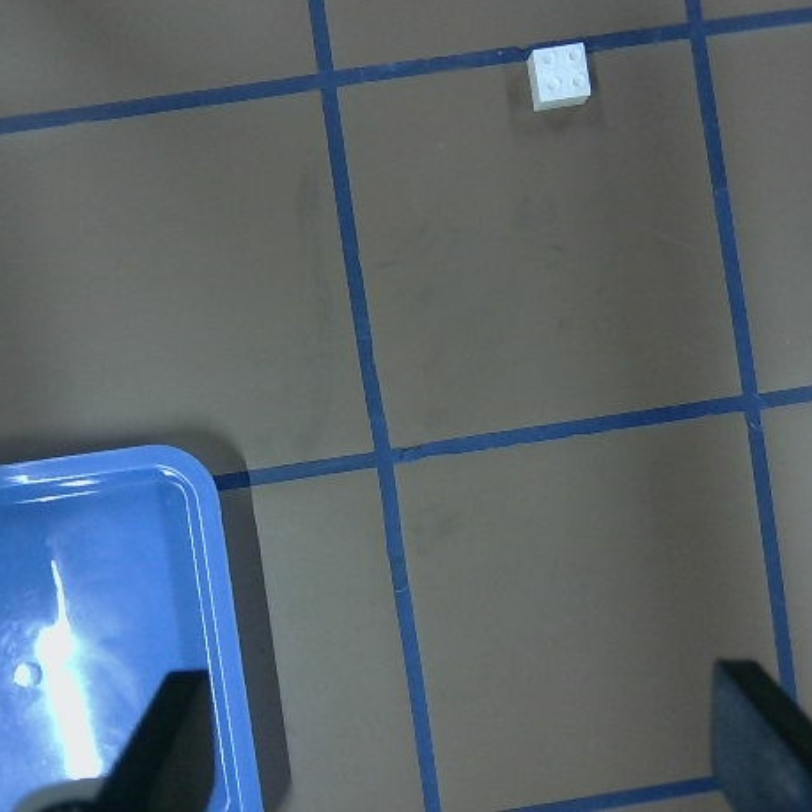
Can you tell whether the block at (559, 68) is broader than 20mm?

Yes.

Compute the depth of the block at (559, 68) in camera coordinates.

500mm.

